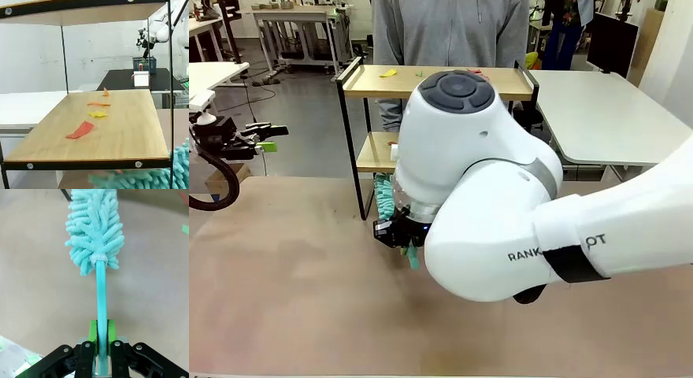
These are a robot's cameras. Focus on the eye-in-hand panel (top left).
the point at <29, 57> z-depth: 289.6 centimeters
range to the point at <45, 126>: 45.0 centimeters
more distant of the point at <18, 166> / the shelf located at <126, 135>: the shelf located at <126, 135>
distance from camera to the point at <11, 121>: 110.1 centimeters
